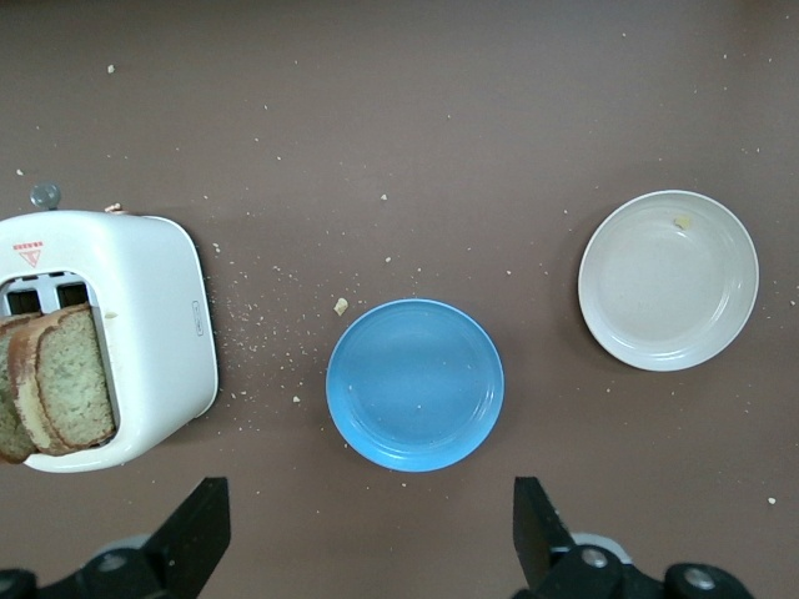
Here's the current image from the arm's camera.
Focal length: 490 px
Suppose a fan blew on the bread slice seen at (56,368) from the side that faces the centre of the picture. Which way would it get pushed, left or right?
left

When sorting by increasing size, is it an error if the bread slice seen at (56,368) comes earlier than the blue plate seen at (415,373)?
no

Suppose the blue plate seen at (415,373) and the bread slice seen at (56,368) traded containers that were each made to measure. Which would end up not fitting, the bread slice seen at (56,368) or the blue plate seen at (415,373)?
the blue plate

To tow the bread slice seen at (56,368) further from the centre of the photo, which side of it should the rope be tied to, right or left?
left

